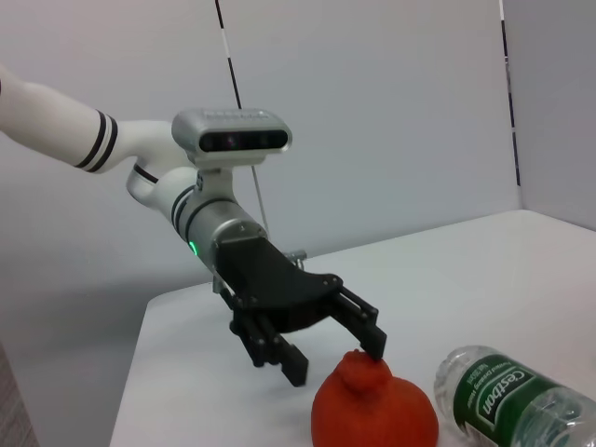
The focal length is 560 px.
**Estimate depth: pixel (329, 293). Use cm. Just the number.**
40.3

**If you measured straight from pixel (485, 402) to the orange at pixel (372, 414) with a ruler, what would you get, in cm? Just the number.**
7.0

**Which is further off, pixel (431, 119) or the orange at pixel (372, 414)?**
pixel (431, 119)

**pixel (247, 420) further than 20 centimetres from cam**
yep

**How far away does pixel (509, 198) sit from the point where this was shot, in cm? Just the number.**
89.0

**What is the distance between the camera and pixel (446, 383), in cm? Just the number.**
38.2

